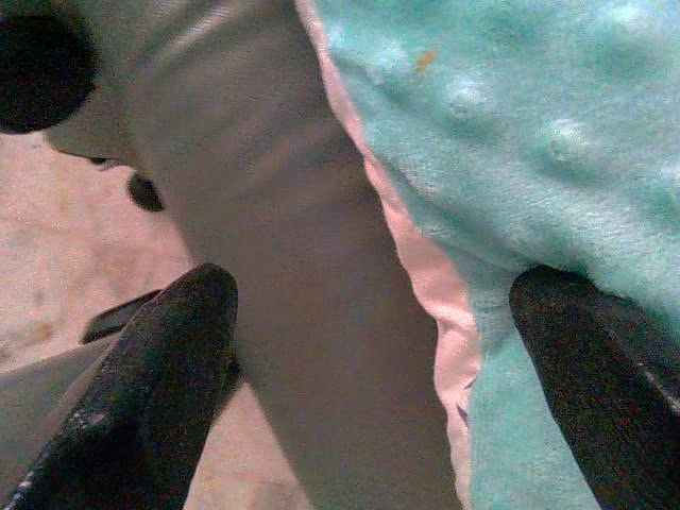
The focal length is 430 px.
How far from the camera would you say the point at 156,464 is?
0.062 meters

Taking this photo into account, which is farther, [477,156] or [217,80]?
[217,80]

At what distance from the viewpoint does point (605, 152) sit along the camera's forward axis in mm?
71

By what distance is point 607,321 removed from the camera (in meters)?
0.071

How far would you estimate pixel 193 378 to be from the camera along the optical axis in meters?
0.075

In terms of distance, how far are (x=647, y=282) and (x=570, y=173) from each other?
0.022 m

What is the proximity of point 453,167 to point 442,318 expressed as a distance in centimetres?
4.7

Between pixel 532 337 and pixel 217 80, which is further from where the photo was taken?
pixel 217 80

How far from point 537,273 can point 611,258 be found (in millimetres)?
18

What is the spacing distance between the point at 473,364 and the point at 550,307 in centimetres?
3.8

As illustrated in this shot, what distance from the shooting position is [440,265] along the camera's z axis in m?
0.114

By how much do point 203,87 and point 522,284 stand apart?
15.4cm

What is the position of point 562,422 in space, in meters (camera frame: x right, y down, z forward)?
(0.043, 0.033, 0.083)

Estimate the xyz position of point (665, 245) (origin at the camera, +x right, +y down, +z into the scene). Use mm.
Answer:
(55, -1, 73)

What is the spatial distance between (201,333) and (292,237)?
0.105 meters

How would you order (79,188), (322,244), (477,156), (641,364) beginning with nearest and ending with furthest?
(641,364), (477,156), (322,244), (79,188)

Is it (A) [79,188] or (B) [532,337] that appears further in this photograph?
(A) [79,188]

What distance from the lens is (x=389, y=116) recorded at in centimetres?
9.1

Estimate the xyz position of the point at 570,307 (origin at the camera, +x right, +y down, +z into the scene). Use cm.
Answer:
(4.2, 1.0, 7.8)

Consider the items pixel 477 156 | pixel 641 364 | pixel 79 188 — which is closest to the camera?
pixel 641 364

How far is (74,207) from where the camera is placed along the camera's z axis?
2.363 ft

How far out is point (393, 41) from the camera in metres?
0.084

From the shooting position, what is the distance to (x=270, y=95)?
0.175m
